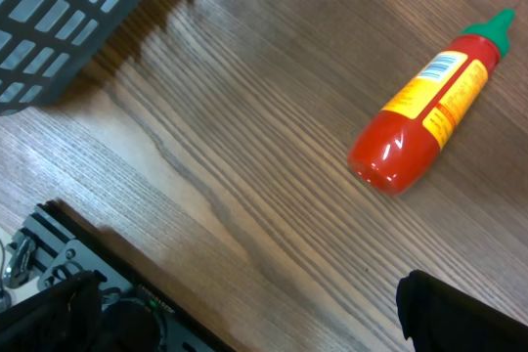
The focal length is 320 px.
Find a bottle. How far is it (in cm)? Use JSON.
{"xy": [402, 141], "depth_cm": 25.0}
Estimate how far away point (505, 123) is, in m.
0.30
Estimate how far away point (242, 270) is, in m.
0.33
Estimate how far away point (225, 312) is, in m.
0.33
